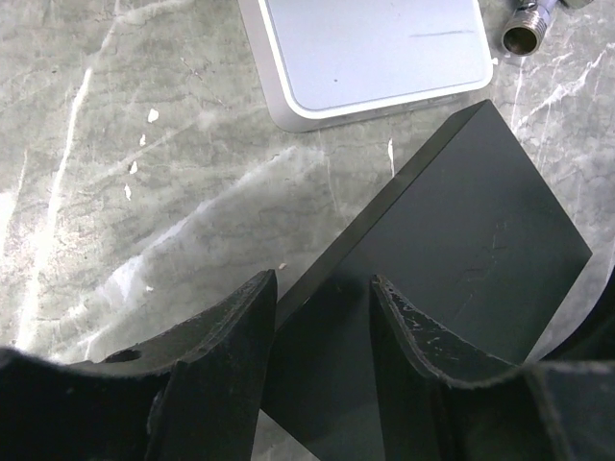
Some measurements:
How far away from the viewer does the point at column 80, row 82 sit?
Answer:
14.8 cm
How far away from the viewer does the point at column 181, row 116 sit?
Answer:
15.9 cm
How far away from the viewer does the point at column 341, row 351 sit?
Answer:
15.1 cm
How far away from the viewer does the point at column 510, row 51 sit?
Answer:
20.7 cm
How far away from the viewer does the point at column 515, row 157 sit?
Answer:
18.2 cm
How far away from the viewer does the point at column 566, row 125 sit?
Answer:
23.2 cm
